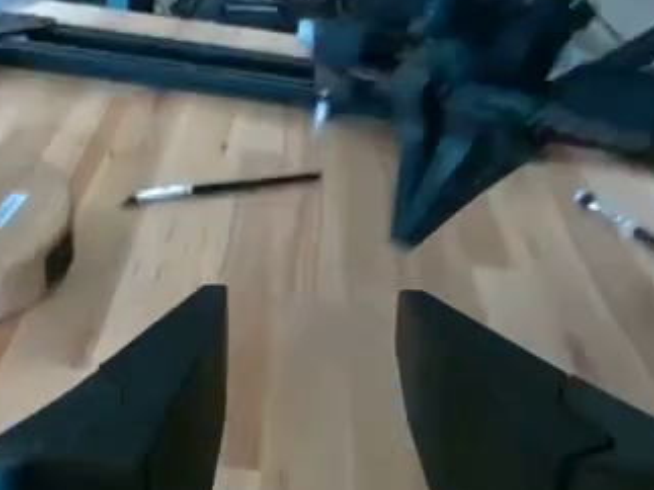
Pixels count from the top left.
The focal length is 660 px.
Say the depth of the surface at column 306, row 414. Tell me briefly.
33.7 centimeters, roughly.

Quick check: how far is the surface at column 306, row 414 from the surface at column 555, row 104? Tell me briefly.
About 18.8 centimeters apart.

What distance separates the surface at column 270, row 274 from the camera? Tell me briefly.
Roughly 41.7 centimeters from the viewpoint.

Could you estimate how far the surface at column 294, row 436 is from the camera? Tell me briefly.
Estimated at 32.4 centimeters.

Let me check the distance from the surface at column 94, row 288 to the surface at column 94, row 179. Tell me briefly.
Around 12.1 centimeters, point to point.

